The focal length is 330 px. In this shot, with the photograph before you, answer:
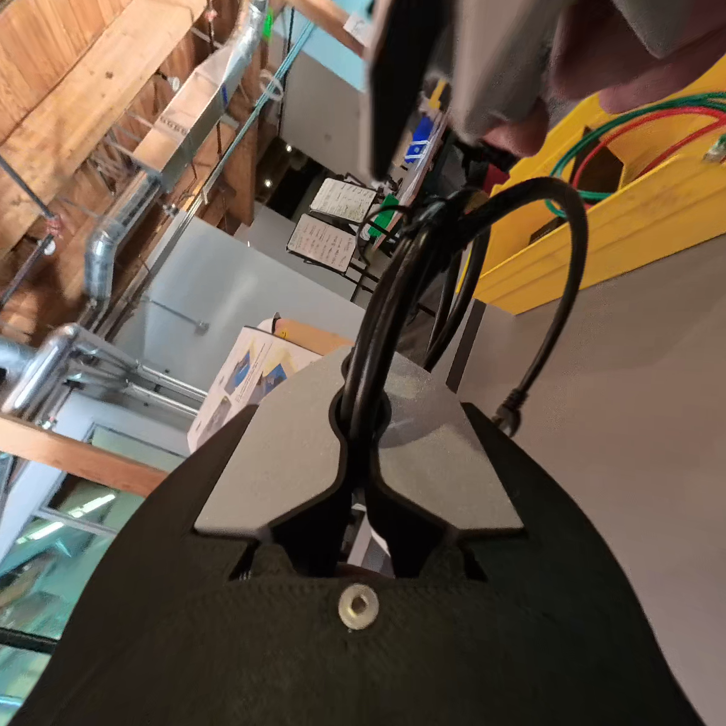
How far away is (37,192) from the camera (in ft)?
8.234

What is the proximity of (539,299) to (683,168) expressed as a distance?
21.7cm

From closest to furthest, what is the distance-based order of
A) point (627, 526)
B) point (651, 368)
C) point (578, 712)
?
1. point (578, 712)
2. point (627, 526)
3. point (651, 368)

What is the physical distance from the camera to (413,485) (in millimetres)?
70

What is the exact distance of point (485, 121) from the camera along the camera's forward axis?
6.5cm

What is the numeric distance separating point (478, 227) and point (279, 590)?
8.7 cm

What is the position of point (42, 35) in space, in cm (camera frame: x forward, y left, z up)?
(244.9, 226.7, 230.3)

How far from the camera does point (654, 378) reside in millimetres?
291

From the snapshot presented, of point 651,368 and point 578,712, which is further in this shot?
point 651,368

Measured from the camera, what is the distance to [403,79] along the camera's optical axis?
0.087 m

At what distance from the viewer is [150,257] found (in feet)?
14.132

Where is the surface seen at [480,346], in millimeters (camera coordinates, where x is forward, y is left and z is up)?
(573, -202, 25)

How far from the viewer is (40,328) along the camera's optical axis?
3.195 meters

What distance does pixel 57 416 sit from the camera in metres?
3.294

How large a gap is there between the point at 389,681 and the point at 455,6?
14.2 cm

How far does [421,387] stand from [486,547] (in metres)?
0.048

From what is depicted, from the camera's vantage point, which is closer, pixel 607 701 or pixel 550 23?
pixel 607 701

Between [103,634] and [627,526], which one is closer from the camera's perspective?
[103,634]

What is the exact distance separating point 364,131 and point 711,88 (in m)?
0.495

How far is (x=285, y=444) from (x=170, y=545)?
2.9cm

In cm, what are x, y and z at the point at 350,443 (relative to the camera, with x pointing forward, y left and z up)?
(8.2, 0.3, -2.0)

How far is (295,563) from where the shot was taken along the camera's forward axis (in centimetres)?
6.9

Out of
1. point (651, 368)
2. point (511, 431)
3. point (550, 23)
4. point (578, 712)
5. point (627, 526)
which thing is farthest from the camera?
point (651, 368)
